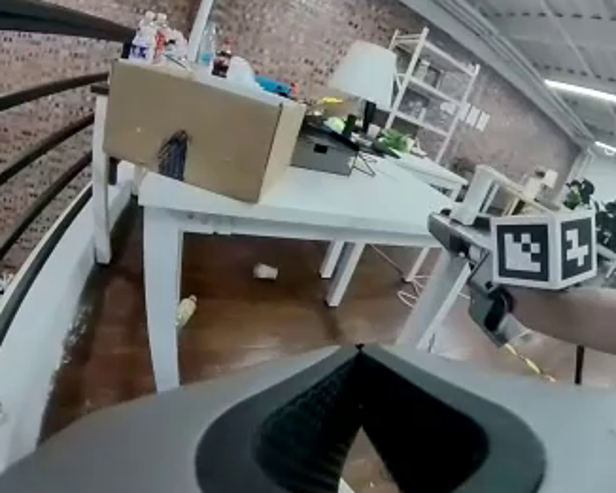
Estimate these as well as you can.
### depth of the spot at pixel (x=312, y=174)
From where the picture was taken, the spot at pixel (x=312, y=174) is about 60 centimeters away.

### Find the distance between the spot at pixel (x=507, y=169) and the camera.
The range from the camera to the spot at pixel (x=507, y=169) is 479 centimeters.

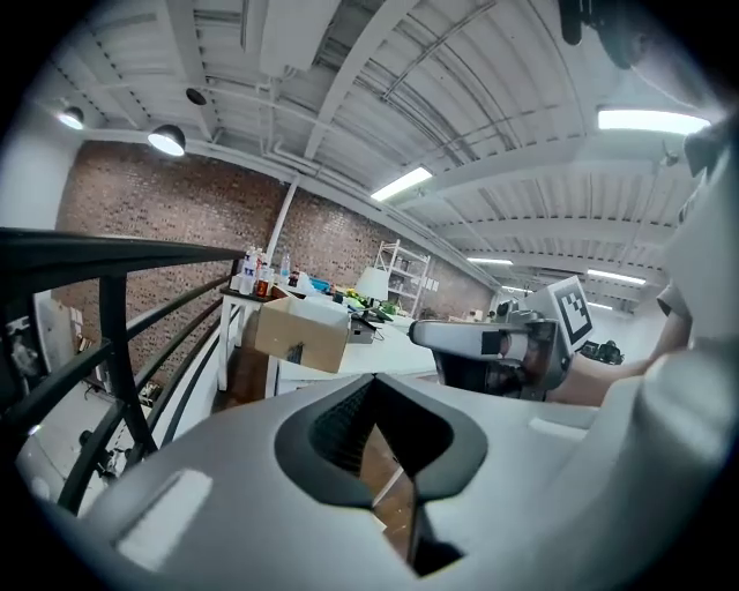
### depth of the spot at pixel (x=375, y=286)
From where the picture was taken, the spot at pixel (x=375, y=286) is about 102 centimeters away.

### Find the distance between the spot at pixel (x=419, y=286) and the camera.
The range from the camera to the spot at pixel (x=419, y=286) is 406 centimeters.

